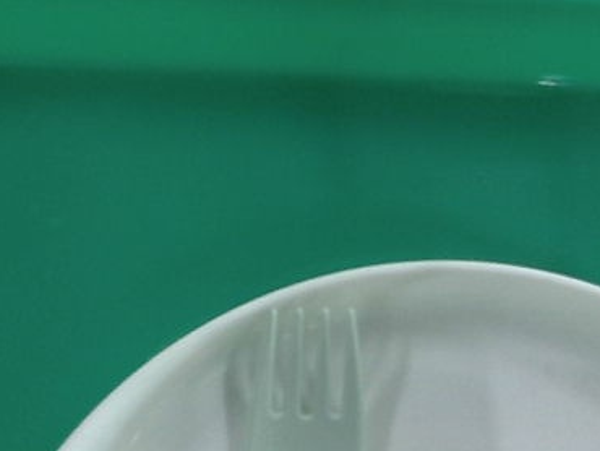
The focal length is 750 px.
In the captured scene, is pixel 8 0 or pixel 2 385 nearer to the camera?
pixel 8 0

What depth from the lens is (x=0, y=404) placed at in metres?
0.165

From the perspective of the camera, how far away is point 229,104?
0.167 meters

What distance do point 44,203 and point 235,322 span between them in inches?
1.99

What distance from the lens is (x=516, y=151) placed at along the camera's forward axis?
167 mm

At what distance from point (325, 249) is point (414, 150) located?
0.030 metres

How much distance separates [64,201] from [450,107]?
0.288 ft

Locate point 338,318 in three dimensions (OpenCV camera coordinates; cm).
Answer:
(0.8, 1.9, 15.8)

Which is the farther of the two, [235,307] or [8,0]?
[235,307]

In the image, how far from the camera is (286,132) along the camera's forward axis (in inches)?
6.57

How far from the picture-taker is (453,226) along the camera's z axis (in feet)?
0.549

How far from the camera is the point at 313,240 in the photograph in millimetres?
167

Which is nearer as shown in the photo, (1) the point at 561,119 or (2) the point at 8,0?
(2) the point at 8,0

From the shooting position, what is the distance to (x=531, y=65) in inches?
6.32

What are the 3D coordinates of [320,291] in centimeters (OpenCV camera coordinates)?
(0.4, 1.3, 15.5)

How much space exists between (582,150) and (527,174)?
0.045 ft

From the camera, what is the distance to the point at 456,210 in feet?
0.549

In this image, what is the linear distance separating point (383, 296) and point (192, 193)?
4.7 cm

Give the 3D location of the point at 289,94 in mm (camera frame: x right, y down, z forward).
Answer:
(-2, -29, 167)

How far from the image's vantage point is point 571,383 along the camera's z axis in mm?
161

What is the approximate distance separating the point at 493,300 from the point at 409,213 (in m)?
0.026
